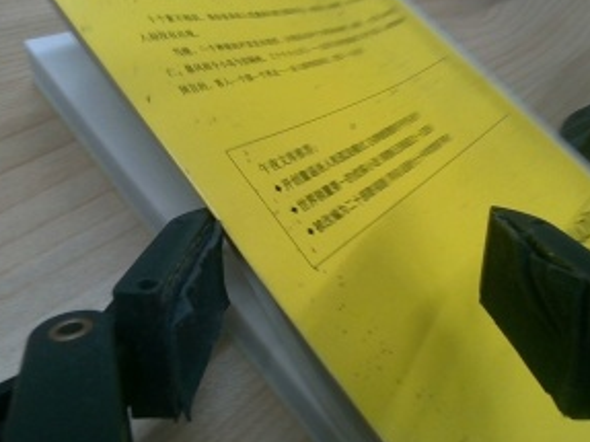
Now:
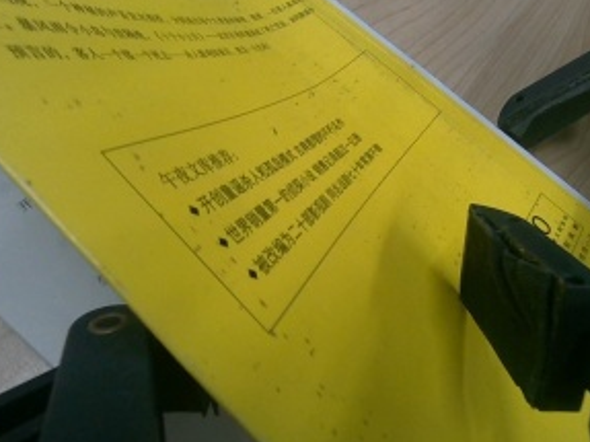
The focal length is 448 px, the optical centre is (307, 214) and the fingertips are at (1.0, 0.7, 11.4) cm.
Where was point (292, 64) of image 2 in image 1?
[380, 66]
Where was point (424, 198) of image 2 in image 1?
[480, 183]
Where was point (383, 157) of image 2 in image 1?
[449, 146]
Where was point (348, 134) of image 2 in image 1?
[420, 126]
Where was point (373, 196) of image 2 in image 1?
[430, 179]
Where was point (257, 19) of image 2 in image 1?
[356, 27]
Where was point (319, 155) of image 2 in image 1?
[388, 144]
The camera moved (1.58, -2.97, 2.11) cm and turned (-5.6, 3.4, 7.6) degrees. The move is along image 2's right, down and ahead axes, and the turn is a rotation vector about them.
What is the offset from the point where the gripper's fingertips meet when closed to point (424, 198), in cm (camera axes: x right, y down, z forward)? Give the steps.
Match in image 1: (480, 183)
Lens distortion: small
With the camera's turn undone = (480, 183) rotated by (5.6, -3.4, -7.6) degrees = (444, 119)
Parallax in y = 119 - 198 = -79 px
Pixels from centre = 119 - 214 = -95 px
Depth = (focal length · move down - pixels from centre · move ahead) / parallax = (448 · (-2.97) - (-95) · 2.11) / (-79) = (-1330.56 - (-200.45)) / (-79) = -1130.11 / (-79) = 14.3 cm
Right of the camera = (x - centre x) · depth / focal length = (424 - 307) · 14.3 / 448 = 3.7 cm
Down from the camera = (y - centre y) · depth / focal length = (198 - 214) · 14.3 / 448 = -0.5 cm
From the fingertips = (right, down, depth) - fingertips = (3.7, -0.5, 14.3) - (1.0, 0.7, 11.4) = (2.7, -1.2, 2.9) cm
Between the fingers? no
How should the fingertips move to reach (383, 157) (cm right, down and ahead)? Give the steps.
Match in image 1: (449, 146)
Lens distortion: small
With the camera's turn undone = (449, 146) rotated by (5.6, -3.4, -7.6) degrees = (410, 85)
Parallax in y = 85 - 157 = -72 px
Pixels from centre = 85 - 214 = -129 px
Depth = (focal length · move down - pixels from centre · move ahead) / parallax = (448 · (-2.97) - (-129) · 2.11) / (-72) = (-1330.56 - (-272.19)) / (-72) = -1058.37 / (-72) = 14.7 cm
Right of the camera = (x - centre x) · depth / focal length = (383 - 307) · 14.7 / 448 = 2.5 cm
Down from the camera = (y - centre y) · depth / focal length = (157 - 214) · 14.7 / 448 = -1.9 cm
From the fingertips = (right, down, depth) - fingertips = (2.5, -1.9, 14.7) - (1.0, 0.7, 11.4) = (1.5, -2.6, 3.3) cm
Between the fingers? no
